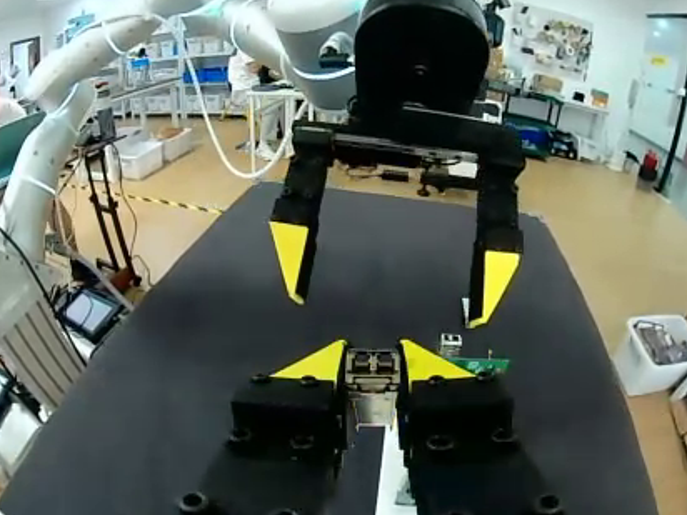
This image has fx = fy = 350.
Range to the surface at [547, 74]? 133.6 inches
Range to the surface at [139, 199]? 95.3 inches
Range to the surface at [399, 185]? 109.1 inches
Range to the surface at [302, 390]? 3.1 inches
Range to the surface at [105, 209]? 54.8 inches
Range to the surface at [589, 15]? 109.4 inches
